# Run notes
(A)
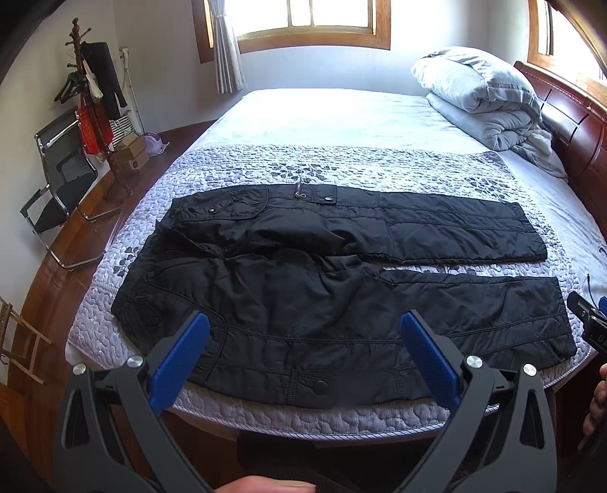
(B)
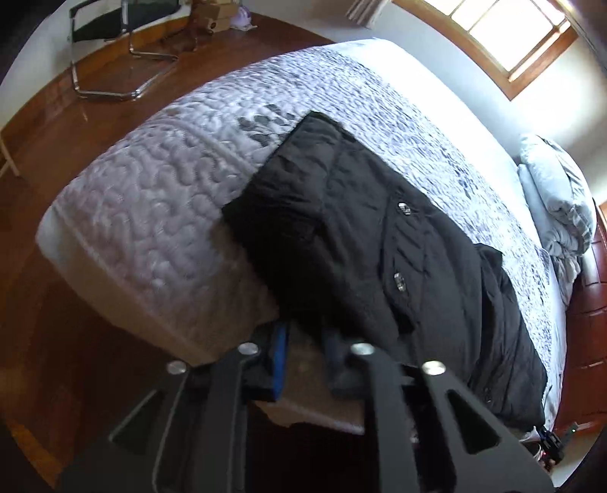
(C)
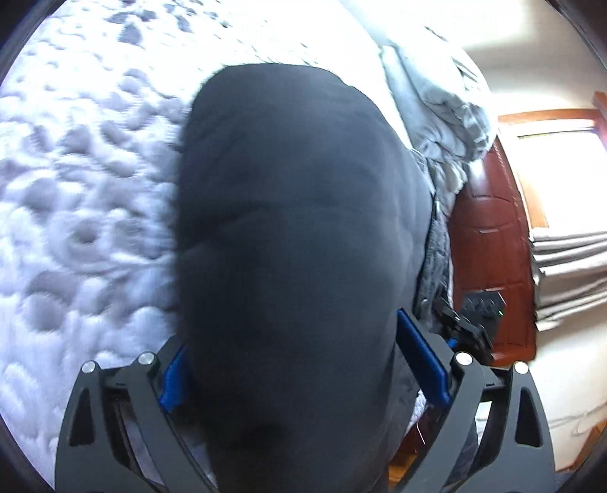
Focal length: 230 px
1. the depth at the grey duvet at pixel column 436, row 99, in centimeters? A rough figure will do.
Approximately 64 centimeters.
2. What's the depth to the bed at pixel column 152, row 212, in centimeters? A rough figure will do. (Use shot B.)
Its depth is about 15 centimeters.
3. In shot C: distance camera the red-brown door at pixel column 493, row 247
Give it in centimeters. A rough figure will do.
That's 102 centimeters.
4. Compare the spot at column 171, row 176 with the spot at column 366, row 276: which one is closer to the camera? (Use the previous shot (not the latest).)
That's the spot at column 366, row 276.
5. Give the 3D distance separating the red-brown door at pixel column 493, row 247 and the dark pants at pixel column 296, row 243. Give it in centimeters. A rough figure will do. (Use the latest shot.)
It comes to 144 centimeters.
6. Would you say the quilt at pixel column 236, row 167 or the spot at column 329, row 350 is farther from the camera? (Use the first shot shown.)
That would be the quilt at pixel column 236, row 167.
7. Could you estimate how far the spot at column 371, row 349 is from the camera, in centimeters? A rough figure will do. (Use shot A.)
I'd estimate 27 centimeters.
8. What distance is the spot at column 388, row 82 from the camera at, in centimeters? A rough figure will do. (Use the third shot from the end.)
Maybe 163 centimeters.
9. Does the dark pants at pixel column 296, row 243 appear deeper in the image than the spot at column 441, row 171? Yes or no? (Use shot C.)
no
